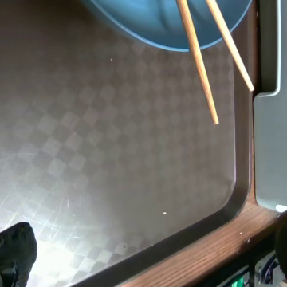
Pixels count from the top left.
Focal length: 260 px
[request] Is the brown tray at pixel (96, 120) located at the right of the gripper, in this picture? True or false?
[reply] false
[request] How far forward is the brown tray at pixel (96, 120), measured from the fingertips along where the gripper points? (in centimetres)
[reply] That'd be 13.3cm.
